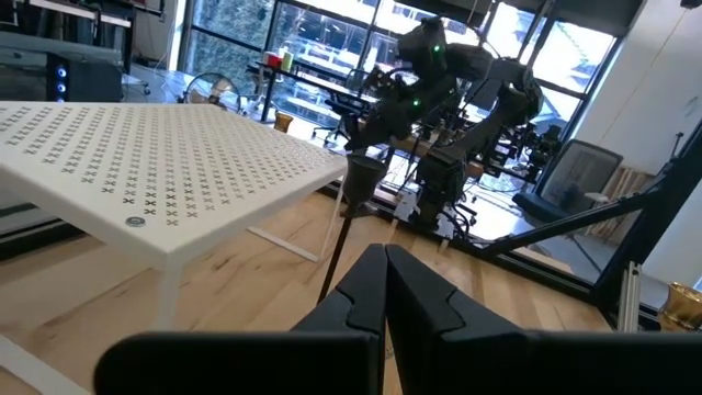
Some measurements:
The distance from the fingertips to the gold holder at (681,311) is 0.28m.
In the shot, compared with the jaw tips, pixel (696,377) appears lower.
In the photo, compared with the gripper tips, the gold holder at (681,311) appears lower.
